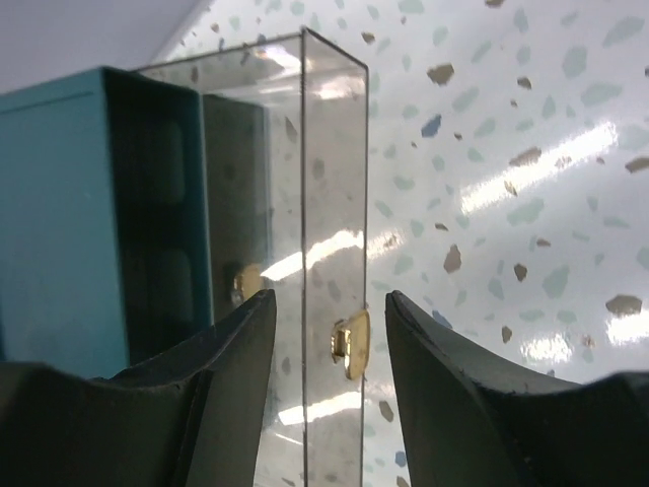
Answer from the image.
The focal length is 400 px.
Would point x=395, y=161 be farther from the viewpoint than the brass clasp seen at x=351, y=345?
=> Yes.
